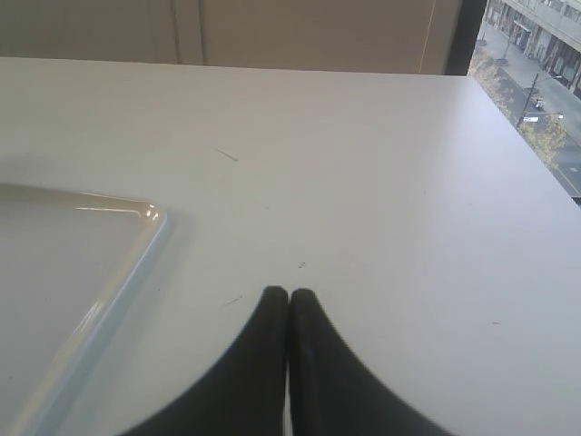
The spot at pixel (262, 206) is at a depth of 37.1 centimetres.
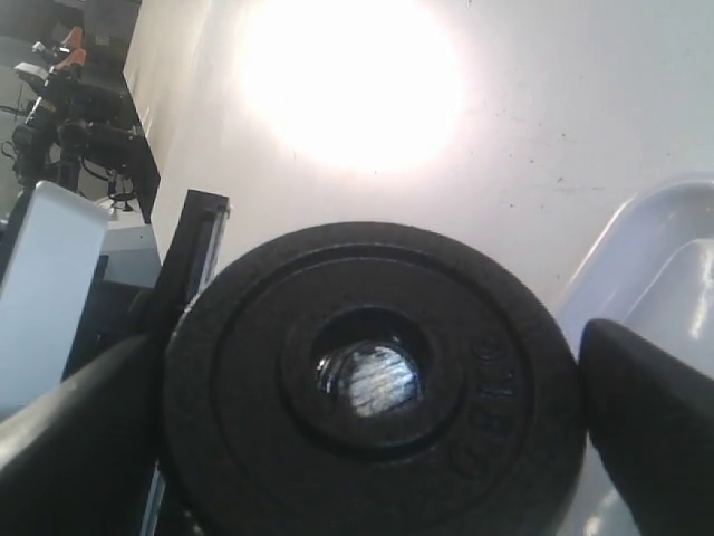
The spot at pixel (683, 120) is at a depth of 18.2 centimetres.
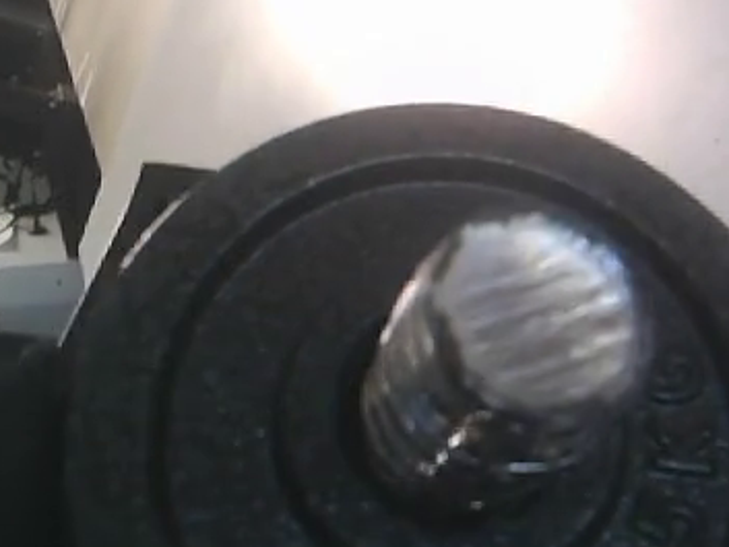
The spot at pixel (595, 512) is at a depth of 8.7 centimetres.
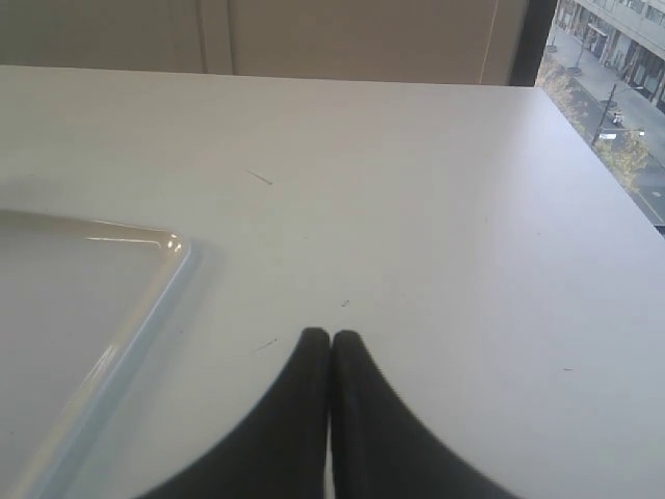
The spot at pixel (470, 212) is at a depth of 41.3 centimetres.
